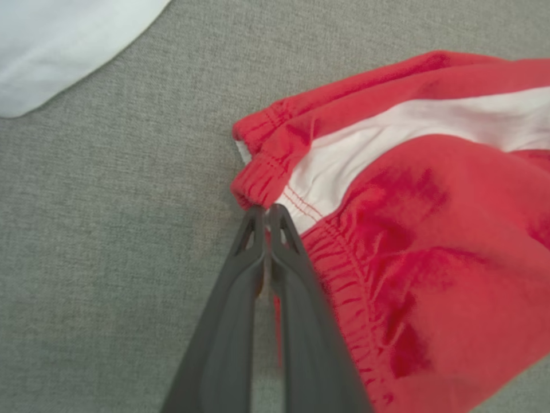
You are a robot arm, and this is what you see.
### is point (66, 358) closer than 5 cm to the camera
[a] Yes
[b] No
[b]

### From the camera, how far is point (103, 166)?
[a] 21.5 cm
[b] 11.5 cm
[b]

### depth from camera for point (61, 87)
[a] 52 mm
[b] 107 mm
[b]

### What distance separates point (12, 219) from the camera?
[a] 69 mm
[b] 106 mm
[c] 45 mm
[b]

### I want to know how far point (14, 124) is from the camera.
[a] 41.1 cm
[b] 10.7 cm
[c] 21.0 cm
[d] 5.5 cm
[b]

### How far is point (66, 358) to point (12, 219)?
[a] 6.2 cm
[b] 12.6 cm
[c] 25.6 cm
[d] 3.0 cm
[a]

